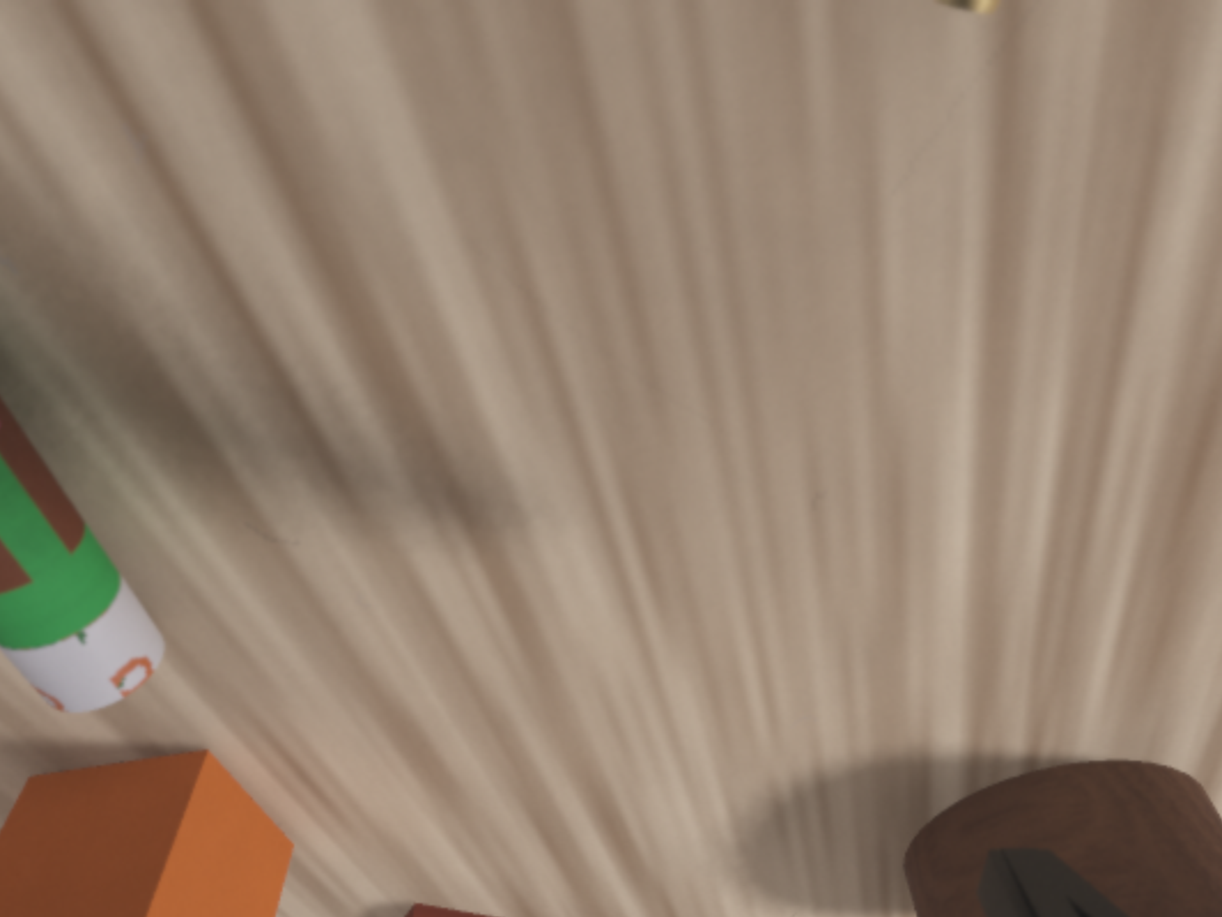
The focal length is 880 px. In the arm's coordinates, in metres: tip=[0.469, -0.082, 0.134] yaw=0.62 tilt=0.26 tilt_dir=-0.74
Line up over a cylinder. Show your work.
Cylinder: pixel (1119, 849)
Spot straight below the gripper: (495, 582)
Offset right in the picture ~ 0.093 m
Offset up in the picture ~ -0.045 m
Picture right, in the arm's axes = (cos(yaw), sin(yaw)) = (cos(0.62), sin(0.62)) = (0.814, 0.581)
Picture up, in the arm's axes = (-sin(yaw), cos(yaw)) = (-0.581, 0.814)
Move = offset right * picture right + offset up * picture up = 0.093 * (0.814, 0.581) + (-0.045) * (-0.581, 0.814) = (0.102, 0.017) m
Goal = tip + move = (0.469, -0.082) + (0.102, 0.017) = (0.571, -0.065) m
Length of the move = sqrt(0.102**2 + 0.017**2) = 0.103 m
Lined up already (within 0.02 m)? 0.103 >= 0.02, so no
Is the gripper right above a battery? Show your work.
Battery: pixel (12, 532)
Spot straight below the gripper: (495, 582)
Offset right in the picture ~ -0.046 m
Offset up in the picture ~ 0.020 m
Picture right, in the arm's axes = (cos(yaw), sin(yaw)) = (cos(0.62), sin(0.62)) = (0.814, 0.581)
Picture up, in the arm's axes = (-sin(yaw), cos(yaw)) = (-0.581, 0.814)
Move = offset right * picture right + offset up * picture up = -0.046 * (0.814, 0.581) + 0.020 * (-0.581, 0.814) = (-0.049, -0.010) m
Goal = tip + move = (0.469, -0.082) + (-0.049, -0.010) = (0.420, -0.092) m
Length of the move = sqrt((-0.049)**2 + (-0.010)**2) = 0.050 m
Lined up (within 0.02 m)? 0.050 >= 0.02, so no
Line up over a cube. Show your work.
Cube: pixel (122, 899)
Spot straight below the gripper: (495, 582)
Offset right in the picture ~ -0.051 m
Offset up in the picture ~ -0.035 m
Picture right, in the arm's axes = (cos(yaw), sin(yaw)) = (cos(0.62), sin(0.62)) = (0.814, 0.581)
Picture up, in the arm's axes = (-sin(yaw), cos(yaw)) = (-0.581, 0.814)
Move = offset right * picture right + offset up * picture up = -0.051 * (0.814, 0.581) + (-0.035) * (-0.581, 0.814) = (-0.021, -0.058) m
Goal = tip + move = (0.469, -0.082) + (-0.021, -0.058) = (0.448, -0.140) m
Length of the move = sqrt((-0.021)**2 + (-0.058)**2) = 0.062 m
Lined up already (within 0.02 m)? 0.062 >= 0.02, so no
